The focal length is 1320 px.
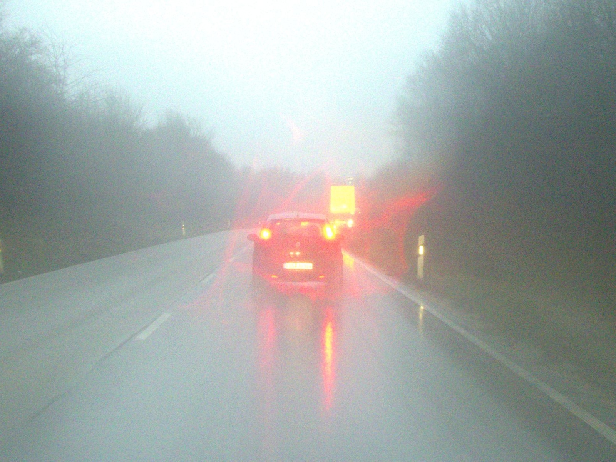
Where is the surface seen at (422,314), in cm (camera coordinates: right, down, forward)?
(250, 182, 2890)

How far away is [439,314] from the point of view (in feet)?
94.8

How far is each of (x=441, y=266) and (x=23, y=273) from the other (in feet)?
30.1

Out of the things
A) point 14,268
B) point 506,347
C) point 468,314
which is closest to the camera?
point 506,347

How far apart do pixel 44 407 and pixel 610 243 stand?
104 ft

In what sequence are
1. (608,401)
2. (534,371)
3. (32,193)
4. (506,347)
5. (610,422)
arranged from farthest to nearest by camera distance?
(32,193) > (506,347) > (534,371) > (608,401) > (610,422)

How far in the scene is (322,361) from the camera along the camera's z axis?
23029mm

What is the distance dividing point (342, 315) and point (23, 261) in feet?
29.1

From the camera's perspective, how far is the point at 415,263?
29099 mm

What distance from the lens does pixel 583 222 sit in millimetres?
40429

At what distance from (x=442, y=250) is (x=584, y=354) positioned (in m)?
14.8

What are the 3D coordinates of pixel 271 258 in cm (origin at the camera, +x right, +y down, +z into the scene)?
(-64, 48, 2304)

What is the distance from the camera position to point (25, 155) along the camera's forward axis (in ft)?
170

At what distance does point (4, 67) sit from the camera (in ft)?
148

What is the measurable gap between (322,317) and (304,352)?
2.31ft

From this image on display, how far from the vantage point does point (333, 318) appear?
23.1 m

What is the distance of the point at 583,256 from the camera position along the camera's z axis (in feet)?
131

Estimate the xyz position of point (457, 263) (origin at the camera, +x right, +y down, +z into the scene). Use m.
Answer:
(3.30, 0.70, 29.17)

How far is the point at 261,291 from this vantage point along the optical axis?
75.4ft

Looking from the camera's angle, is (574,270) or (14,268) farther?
(574,270)

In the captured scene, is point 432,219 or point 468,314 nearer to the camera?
point 468,314

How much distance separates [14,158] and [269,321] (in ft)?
98.0

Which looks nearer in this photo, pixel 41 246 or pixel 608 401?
pixel 608 401
